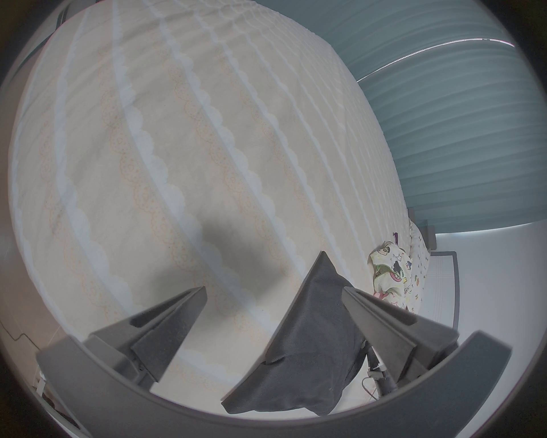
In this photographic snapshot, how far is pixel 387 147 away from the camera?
758mm

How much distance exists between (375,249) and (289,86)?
0.441m

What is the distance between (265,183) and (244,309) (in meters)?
0.133

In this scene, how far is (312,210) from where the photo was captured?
0.668 feet

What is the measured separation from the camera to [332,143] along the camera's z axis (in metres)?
0.265

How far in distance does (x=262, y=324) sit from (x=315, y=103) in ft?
1.281

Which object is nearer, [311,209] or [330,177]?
[311,209]

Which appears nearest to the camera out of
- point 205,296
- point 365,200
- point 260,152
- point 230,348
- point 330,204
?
point 205,296

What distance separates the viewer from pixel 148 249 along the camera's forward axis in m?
0.091

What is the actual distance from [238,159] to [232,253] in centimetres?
9.3

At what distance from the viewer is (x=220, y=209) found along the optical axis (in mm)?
130

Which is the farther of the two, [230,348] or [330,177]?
[330,177]

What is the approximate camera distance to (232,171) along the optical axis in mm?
140

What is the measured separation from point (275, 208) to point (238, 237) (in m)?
0.055

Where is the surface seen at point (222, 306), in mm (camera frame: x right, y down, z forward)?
(-45, 80, 119)

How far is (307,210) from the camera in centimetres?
19.8

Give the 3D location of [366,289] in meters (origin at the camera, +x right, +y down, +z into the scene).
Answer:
(0.237, 0.176, 0.310)

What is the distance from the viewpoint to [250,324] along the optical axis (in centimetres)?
13.2

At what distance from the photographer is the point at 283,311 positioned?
0.158 meters

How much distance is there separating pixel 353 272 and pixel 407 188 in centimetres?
150.7

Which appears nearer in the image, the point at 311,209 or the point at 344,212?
the point at 311,209

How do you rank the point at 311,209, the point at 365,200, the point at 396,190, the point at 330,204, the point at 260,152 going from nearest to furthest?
the point at 260,152 < the point at 311,209 < the point at 330,204 < the point at 365,200 < the point at 396,190

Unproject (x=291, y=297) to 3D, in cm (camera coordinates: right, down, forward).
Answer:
(2.3, 9.6, 16.7)
